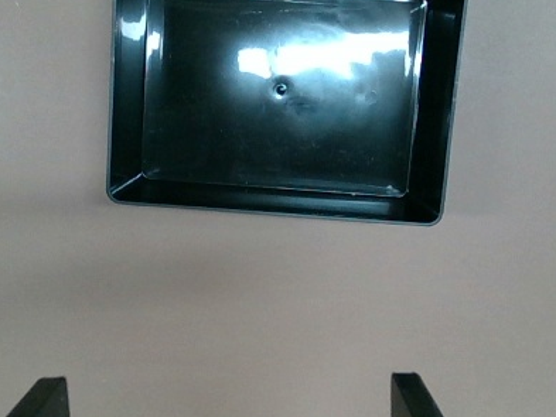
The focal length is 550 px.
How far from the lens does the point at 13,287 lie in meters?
0.634

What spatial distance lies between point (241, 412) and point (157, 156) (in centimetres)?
32.1

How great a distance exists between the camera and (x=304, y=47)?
0.587 m

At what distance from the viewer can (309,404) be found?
26.09 inches

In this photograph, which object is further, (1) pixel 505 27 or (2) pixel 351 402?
(2) pixel 351 402

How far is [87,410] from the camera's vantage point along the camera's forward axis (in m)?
0.662

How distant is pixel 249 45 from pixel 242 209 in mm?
183

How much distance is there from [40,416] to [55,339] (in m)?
0.564

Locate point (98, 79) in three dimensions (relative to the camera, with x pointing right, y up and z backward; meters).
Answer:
(-0.197, 0.142, -0.591)

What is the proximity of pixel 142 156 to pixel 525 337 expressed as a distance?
0.489m

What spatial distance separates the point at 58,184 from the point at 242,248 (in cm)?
22.0

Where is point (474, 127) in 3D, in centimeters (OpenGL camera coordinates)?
(21.6, 8.9, -60.3)

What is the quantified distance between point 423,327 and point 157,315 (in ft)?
1.016

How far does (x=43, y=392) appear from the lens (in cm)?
13.9

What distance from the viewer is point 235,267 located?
63.1 cm

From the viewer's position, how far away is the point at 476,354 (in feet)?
2.136

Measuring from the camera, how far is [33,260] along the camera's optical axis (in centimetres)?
62.8

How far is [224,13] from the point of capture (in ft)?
1.904

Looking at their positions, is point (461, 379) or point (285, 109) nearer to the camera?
point (285, 109)

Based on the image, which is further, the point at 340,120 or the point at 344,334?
the point at 344,334

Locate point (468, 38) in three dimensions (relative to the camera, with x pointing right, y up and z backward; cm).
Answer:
(20.6, 18.3, -58.6)
